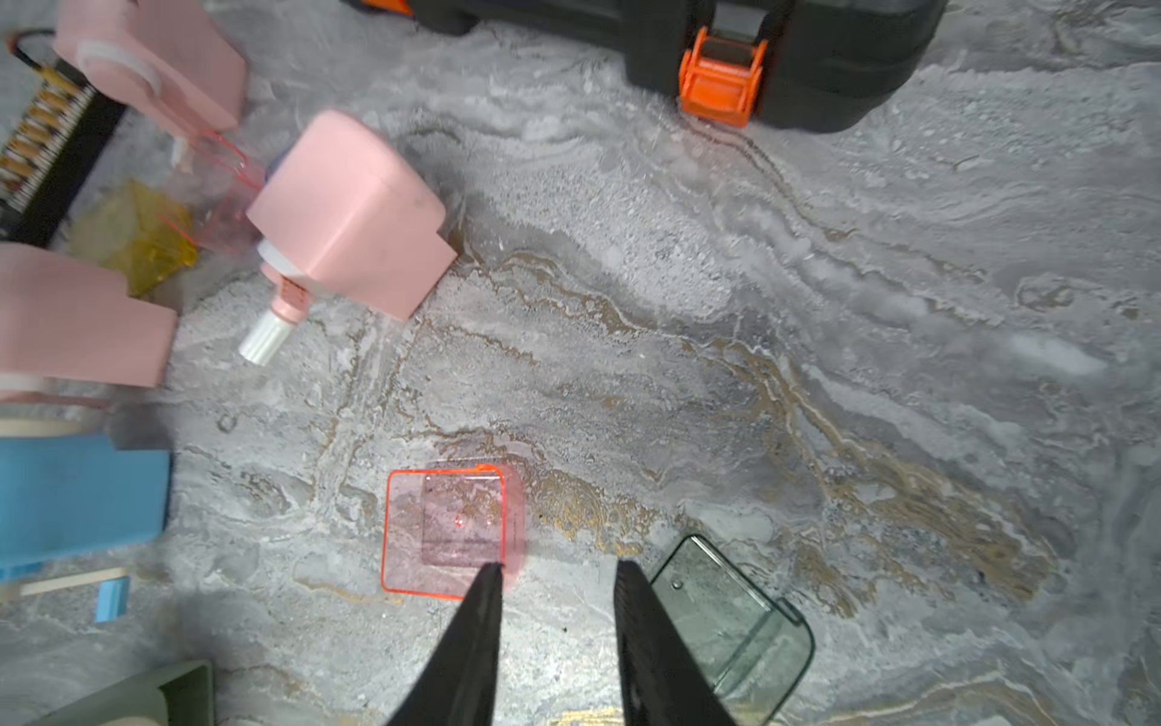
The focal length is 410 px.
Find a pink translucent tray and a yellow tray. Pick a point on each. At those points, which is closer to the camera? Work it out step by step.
Pink translucent tray: at (448, 534), depth ≈ 21.4 cm
Yellow tray: at (139, 235), depth ≈ 25.6 cm
Compare the depths: 21.4 < 25.6
Closer to the camera: pink translucent tray
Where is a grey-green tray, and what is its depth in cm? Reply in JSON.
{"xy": [728, 622], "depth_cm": 18.2}
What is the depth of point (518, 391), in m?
0.222
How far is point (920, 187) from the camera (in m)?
0.202
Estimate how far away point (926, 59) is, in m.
0.214
